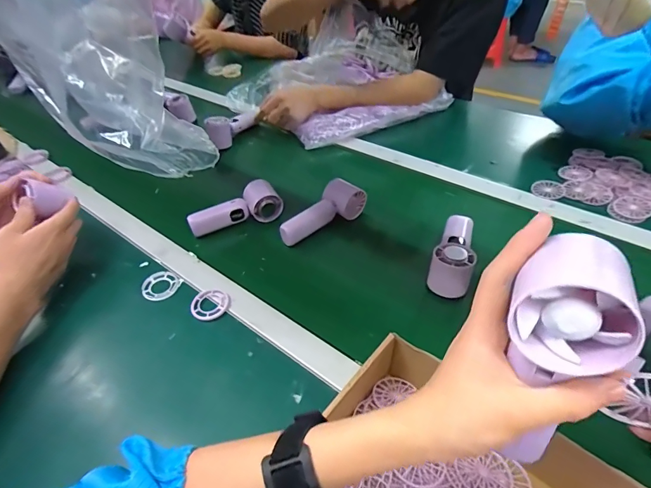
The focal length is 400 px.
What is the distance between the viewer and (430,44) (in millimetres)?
953

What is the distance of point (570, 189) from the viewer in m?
0.691

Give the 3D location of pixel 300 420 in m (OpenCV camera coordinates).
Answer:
(-0.019, 0.131, 0.287)

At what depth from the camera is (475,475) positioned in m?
0.360

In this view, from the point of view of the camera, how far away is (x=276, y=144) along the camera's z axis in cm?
94.0

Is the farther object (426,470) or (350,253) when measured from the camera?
(350,253)

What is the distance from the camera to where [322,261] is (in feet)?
2.350

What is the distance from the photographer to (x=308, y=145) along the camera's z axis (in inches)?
33.62

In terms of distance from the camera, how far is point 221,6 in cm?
146.1

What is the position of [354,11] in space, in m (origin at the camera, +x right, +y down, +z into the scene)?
(0.071, -0.595, 1.049)

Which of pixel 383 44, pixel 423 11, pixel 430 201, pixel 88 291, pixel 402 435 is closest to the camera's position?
pixel 402 435

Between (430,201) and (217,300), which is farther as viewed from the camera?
(430,201)

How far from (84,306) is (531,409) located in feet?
1.863

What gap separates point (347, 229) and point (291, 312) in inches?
7.17

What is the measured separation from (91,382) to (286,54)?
115.9cm

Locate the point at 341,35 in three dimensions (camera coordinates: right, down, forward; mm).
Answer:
(41, -548, 1070)

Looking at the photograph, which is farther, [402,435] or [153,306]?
[153,306]

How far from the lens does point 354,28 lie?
107.2 centimetres

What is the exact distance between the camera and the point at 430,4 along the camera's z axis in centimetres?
96.0

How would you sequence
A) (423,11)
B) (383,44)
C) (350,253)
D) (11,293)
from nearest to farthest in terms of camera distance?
(11,293) → (350,253) → (423,11) → (383,44)

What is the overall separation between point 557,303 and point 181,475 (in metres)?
0.260

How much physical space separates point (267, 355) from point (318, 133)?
53.3 centimetres

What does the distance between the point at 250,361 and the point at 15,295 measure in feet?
1.045
